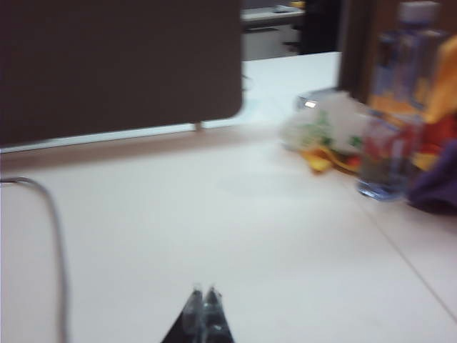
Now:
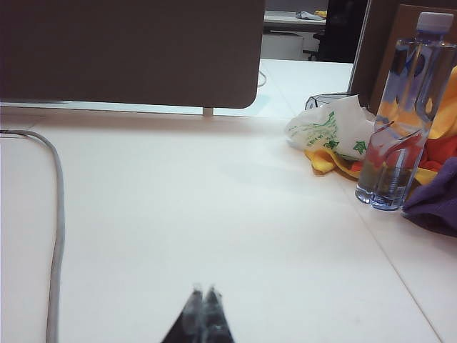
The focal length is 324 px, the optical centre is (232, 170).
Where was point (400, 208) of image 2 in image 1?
[404, 197]
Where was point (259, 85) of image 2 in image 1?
[246, 90]
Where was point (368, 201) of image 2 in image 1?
[370, 195]
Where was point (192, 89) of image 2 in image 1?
[178, 107]
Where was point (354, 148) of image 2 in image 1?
[350, 143]
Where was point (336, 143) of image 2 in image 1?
[331, 140]
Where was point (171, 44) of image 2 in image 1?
[150, 66]
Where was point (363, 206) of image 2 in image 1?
[366, 200]
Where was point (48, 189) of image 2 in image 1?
[48, 234]
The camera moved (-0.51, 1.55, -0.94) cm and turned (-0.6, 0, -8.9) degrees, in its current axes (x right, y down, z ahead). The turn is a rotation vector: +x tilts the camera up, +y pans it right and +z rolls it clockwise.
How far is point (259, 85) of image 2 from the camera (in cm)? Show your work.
Same point in image 1: (246, 90)
Lens distortion: small
Without the rotation = (246, 90) rotated by (0.6, 0, 8.9) degrees = (259, 90)
Shift in y = 90 − 85 = 5 px, too small to triangulate
Estimated depth ≈ 98.4 cm
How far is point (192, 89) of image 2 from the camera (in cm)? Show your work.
Same point in image 1: (178, 107)
Lens distortion: small
Without the rotation = (178, 107) rotated by (0.6, 0, 8.9) degrees = (189, 96)
Shift in y = 96 − 89 = 7 px, too small to triangulate
Estimated depth ≈ 63.8 cm
